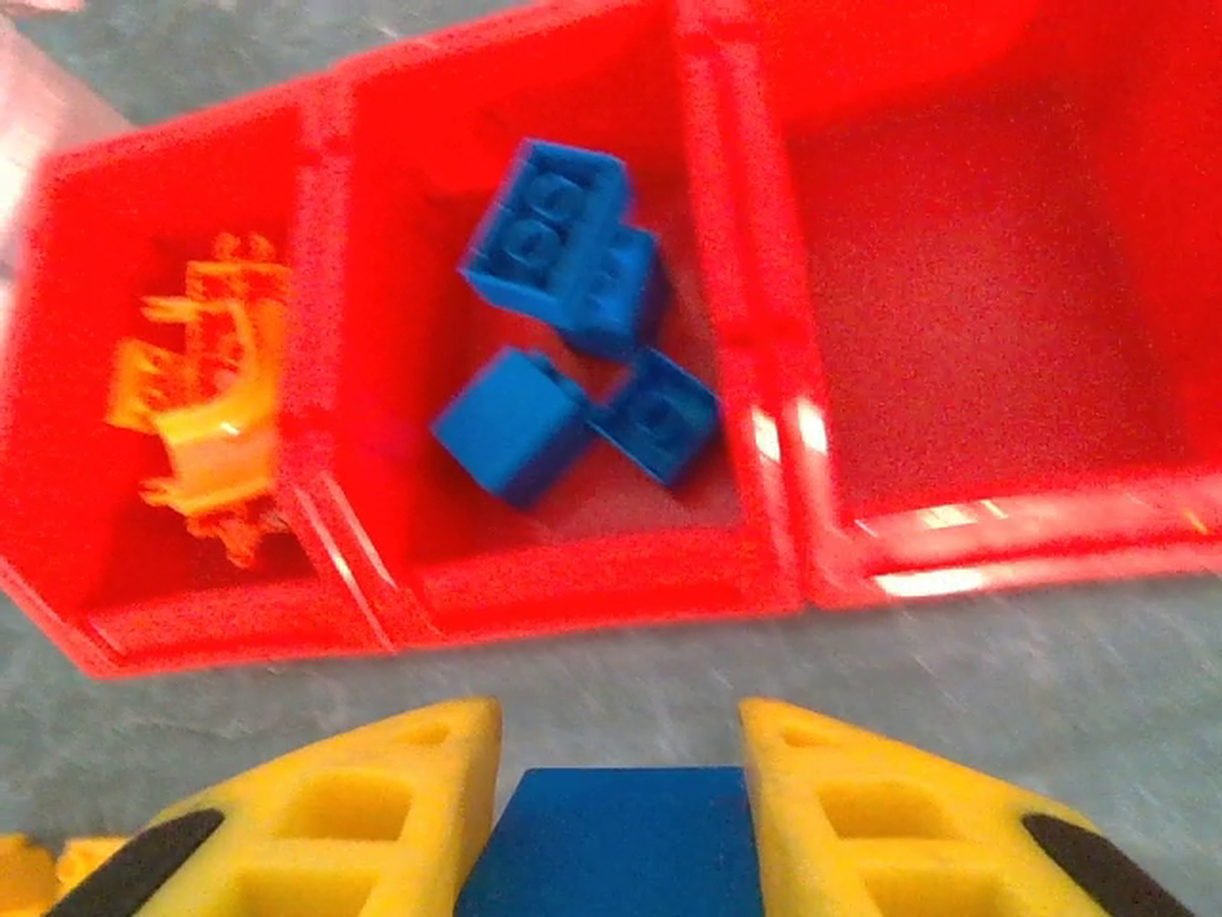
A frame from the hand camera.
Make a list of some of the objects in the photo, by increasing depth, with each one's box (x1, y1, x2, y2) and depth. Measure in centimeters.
1. orange plastic toy: [107, 235, 288, 567]; 23.8 cm
2. red plastic bin: [0, 0, 1222, 674]; 24.0 cm

